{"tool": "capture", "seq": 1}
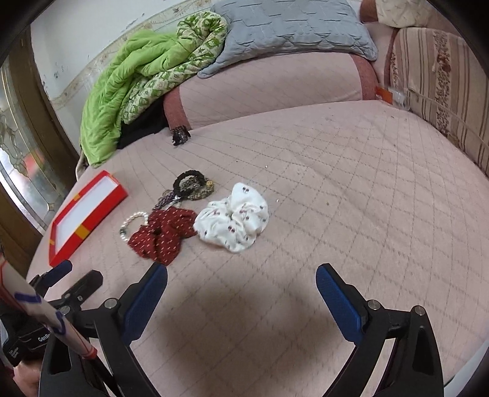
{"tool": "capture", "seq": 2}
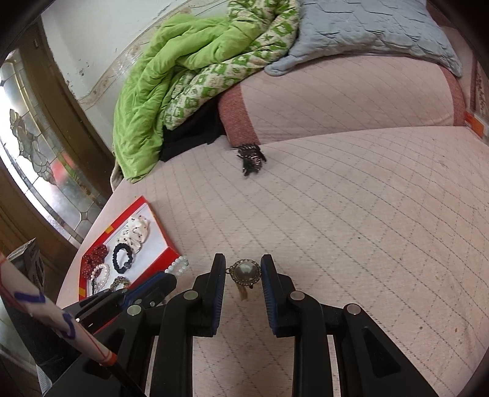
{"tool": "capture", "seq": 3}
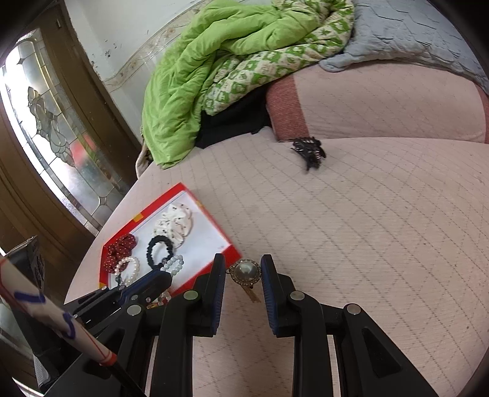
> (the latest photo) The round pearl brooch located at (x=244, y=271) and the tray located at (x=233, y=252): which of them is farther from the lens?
tray
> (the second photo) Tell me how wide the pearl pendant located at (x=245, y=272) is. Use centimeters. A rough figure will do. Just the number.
2
